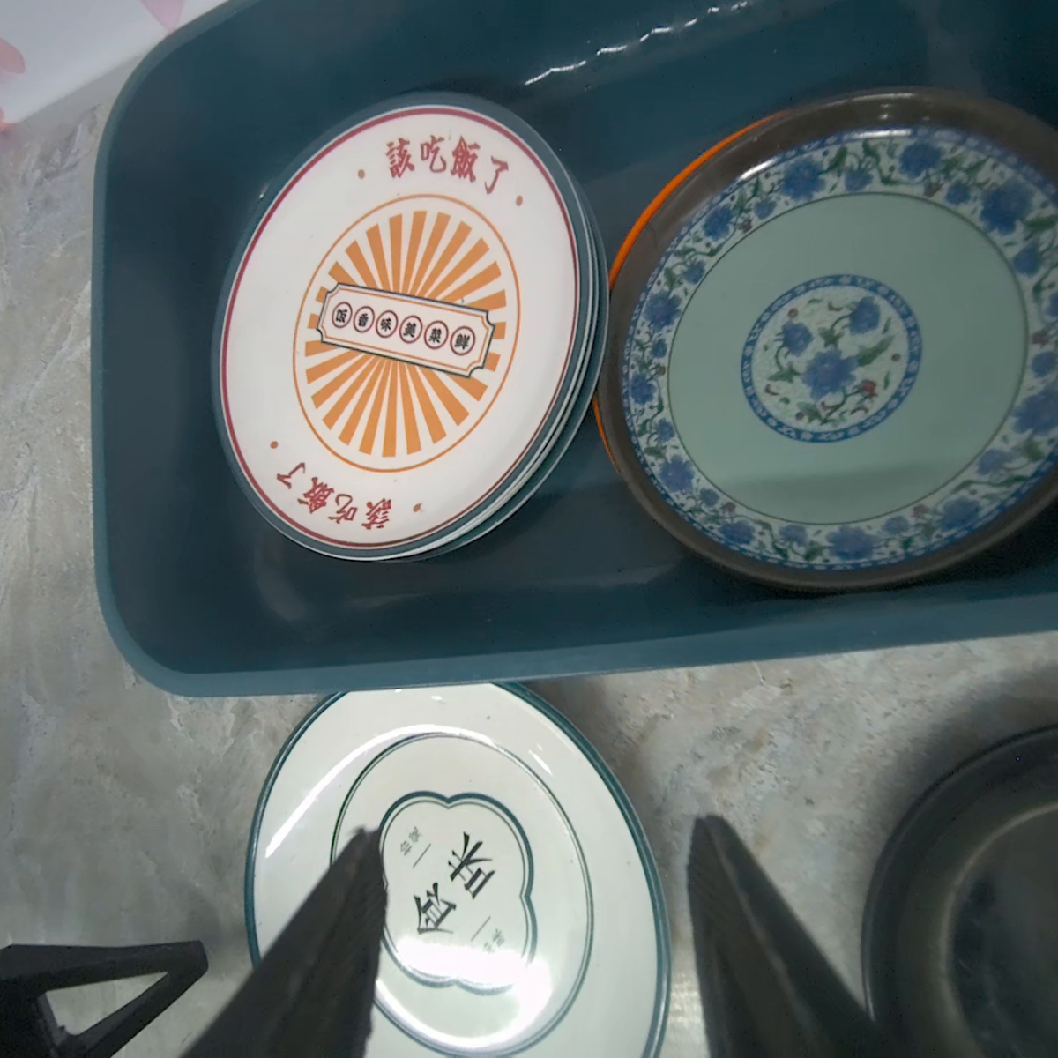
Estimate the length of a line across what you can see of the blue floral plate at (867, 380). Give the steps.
True size ≈ 15.0 cm
Opposite edges: (731, 146), (1010, 532)
Apparent size = sqrt((1010 - 731)^2 + (532 - 146)^2) = 476 px
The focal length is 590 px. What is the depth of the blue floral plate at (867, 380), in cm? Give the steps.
Distance = focal length * true size / apparent size = 590 * 15.0 / 476 = 18.6 cm
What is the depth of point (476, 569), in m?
0.253
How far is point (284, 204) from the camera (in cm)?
26.5
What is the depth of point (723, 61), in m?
0.238
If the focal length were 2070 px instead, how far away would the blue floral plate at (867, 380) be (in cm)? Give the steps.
Distance = focal length * true size / apparent size = 2070 * 15.0 / 476 = 65.2 cm
